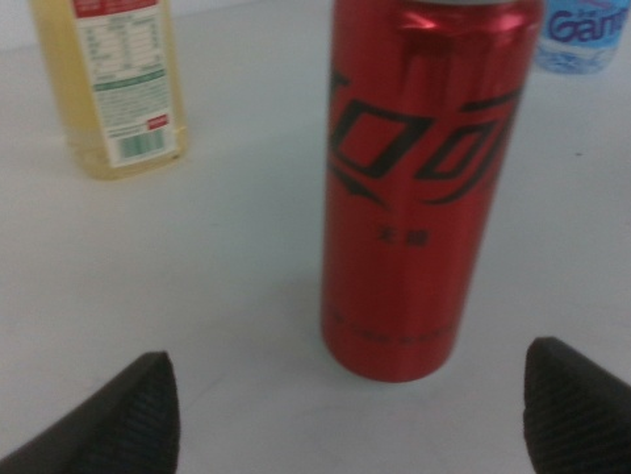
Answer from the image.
Q1. How far away does pixel <371, 157> sit from the point where this was shot? Answer in cm. Number only.
A1. 16.8

Q2. Work out how far pixel <200, 412> is from pixel <371, 157>. Answer in cm. Number only.
A2. 11.5

Q3. Quick check: how far is pixel <395, 238> from pixel <47, 92>? Answer in cm. Number only.
A3. 32.9

Q4. If you measured straight from pixel <568, 333> to pixel <30, 208> with a ruler, what would you get? Answer in cm. Number only.
A4. 26.6

Q5. Give the depth of pixel <568, 333> relative to the camera. Answer in cm. Number only.
A5. 24.9

Q6. Depth reading at pixel <30, 208>? Answer in cm. Number only.
A6. 31.2

